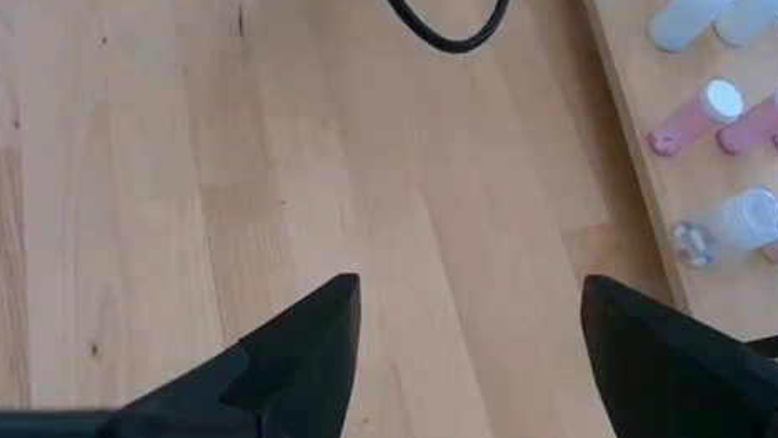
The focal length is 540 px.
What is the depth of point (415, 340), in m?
0.339
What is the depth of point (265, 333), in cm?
7.5
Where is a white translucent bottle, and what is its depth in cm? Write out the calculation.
Pixel: (745, 225)
Endpoints: (718, 207), (740, 255)
Apparent span = √((740 − 718)² + (255 − 207)²) = 53 px
Physical span ≈ 3.2 cm
Depth = focal length × physical span / apparent span = 540 × 3.2 / 53 = 32.6 cm
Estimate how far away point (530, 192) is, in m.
0.402
